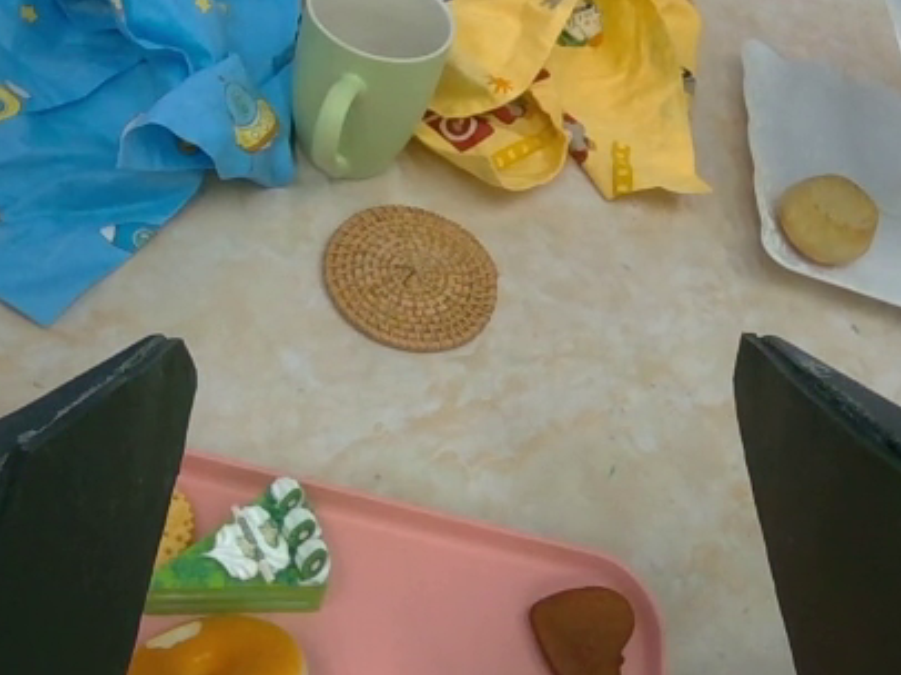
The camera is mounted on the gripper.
(1) Tell me which is smaller in real life, the round yellow pastry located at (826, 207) or the round woven brown coaster located at (407, 267).
Solution: the round yellow pastry
(2) Which way across the photo must the round yellow pastry be dragged so that it reaches the brown heart cookie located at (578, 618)? Answer right or left.
Solution: left
(3) The round woven brown coaster located at (407, 267) won't move. To reach it, does the brown heart cookie go up or down in the image?
Solution: up
(4) Which way, left or right, should the round woven brown coaster located at (407, 267) be dragged across the image to reach the brown heart cookie?
Solution: right
(5) quick depth q: does the brown heart cookie need to go farther from the cam or closer to the cam to get to the round yellow pastry?
Solution: farther
